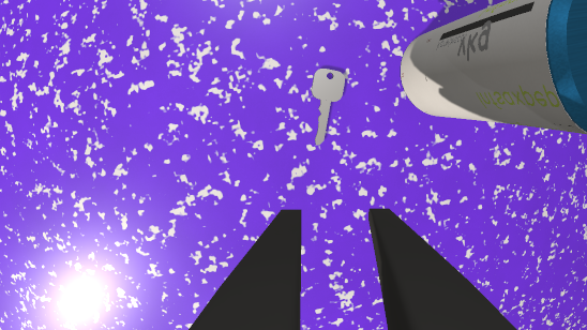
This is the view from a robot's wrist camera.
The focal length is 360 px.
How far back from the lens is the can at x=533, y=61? 8.6 centimeters.
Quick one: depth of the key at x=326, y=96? 20.3 centimeters.
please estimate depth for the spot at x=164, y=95 20.0 centimeters.
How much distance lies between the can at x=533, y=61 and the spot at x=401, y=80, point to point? 11.8 centimeters.
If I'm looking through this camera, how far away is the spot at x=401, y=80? 20.3 centimeters.
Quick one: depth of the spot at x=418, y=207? 22.2 centimeters.
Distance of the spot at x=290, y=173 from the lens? 21.3 centimeters.
